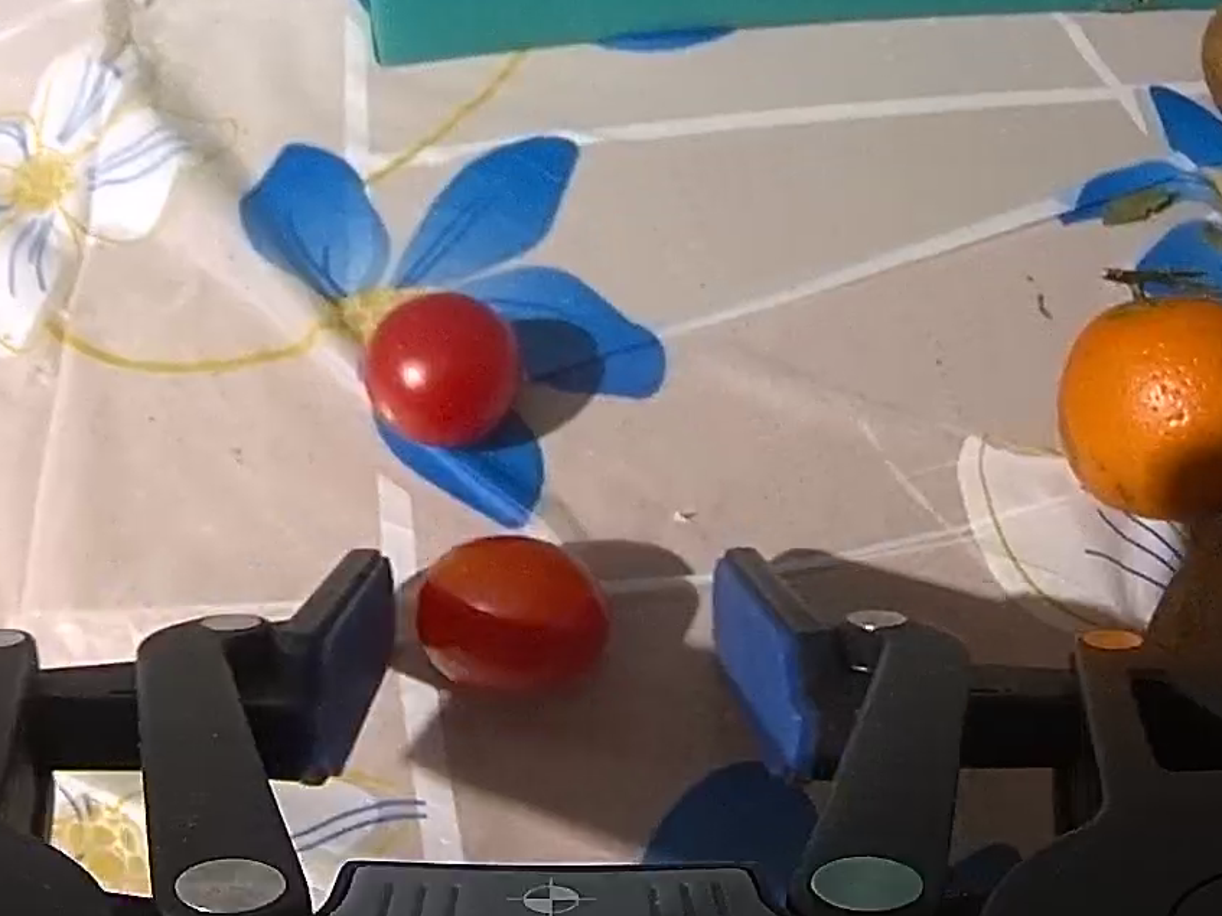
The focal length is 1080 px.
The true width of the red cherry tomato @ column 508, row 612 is 1.0 inches.
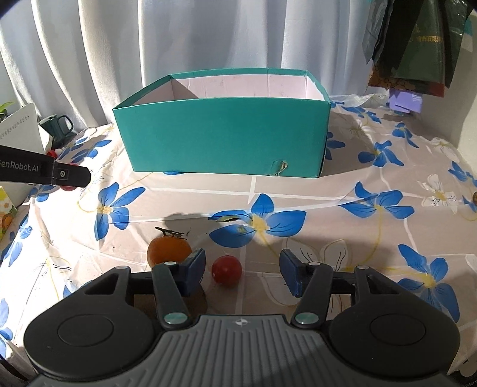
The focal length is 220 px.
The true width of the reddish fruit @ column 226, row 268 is 1.0 inches.
